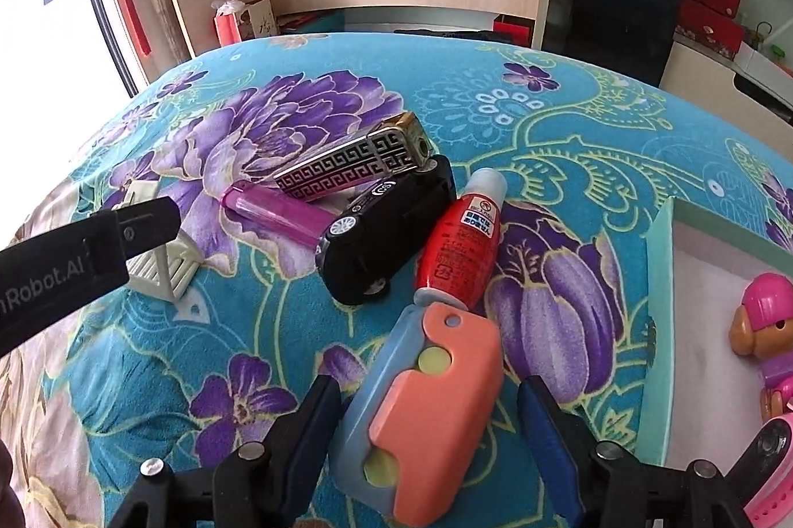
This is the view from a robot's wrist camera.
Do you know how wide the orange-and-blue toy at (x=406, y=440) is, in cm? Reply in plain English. Close to 4.0 cm.
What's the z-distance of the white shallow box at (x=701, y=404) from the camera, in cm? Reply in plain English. 10.7 cm, roughly.
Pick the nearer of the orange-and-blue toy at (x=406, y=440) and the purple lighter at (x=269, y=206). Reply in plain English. the orange-and-blue toy
